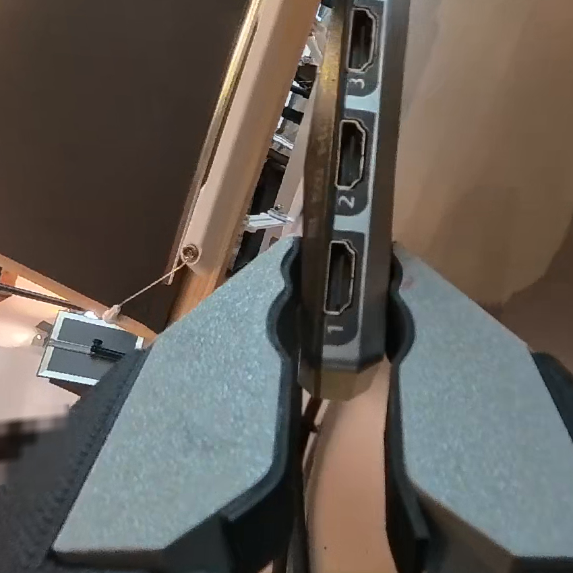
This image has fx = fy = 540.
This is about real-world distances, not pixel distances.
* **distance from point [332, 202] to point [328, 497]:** 7.6 inches
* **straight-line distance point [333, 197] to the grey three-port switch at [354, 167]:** 0.3 inches
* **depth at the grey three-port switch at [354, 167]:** 4.5 inches
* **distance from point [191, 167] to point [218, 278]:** 3.0 inches
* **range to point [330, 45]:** 4.9 inches
